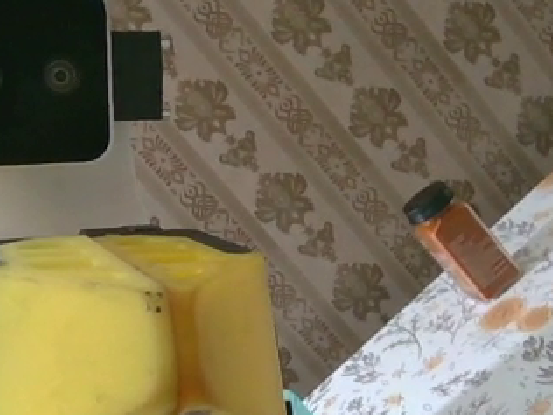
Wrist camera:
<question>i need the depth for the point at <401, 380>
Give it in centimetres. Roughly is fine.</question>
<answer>Its depth is about 61 centimetres.</answer>
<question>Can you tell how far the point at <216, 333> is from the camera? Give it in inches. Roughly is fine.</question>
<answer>4 inches from the camera.</answer>
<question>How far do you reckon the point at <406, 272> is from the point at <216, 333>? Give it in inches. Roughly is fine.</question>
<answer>roughly 29 inches</answer>
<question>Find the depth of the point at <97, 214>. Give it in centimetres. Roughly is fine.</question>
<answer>Estimated at 17 centimetres.</answer>
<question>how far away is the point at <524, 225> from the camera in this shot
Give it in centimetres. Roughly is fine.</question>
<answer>I'd estimate 70 centimetres.</answer>
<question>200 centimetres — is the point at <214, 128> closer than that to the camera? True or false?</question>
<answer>true</answer>
